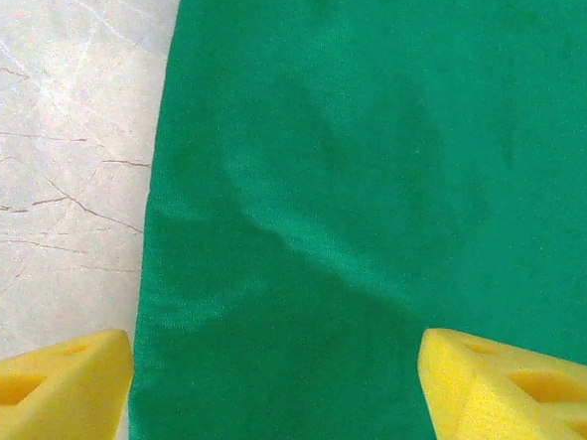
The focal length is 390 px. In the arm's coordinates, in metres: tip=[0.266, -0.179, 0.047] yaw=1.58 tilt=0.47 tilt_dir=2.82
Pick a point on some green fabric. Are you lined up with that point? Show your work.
Green fabric: pixel (373, 174)
Spot straight below the gripper: (261, 317)
Error right in the image ≈ 0.035 m
Error up in the image ≈ 0.044 m
Image right, in the arm's axes = (cos(yaw), sin(yaw)) = (cos(1.58), sin(1.58)) = (-0.009, 1.000)
Image up, in the arm's axes = (-sin(yaw), cos(yaw)) = (-1.000, -0.009)
Move = error right × image right + error up × image up = 0.035 × (-0.009, 1.000) + 0.044 × (-1.000, -0.009) = (-0.044, 0.035) m
New position = tip + move = (0.266, -0.179) + (-0.044, 0.035) = (0.222, -0.144) m
Length of the move = √((-0.044)² + 0.035²) = 0.056 m
Lined up (within 0.02 m)? 0.056 ≥ 0.02, so no
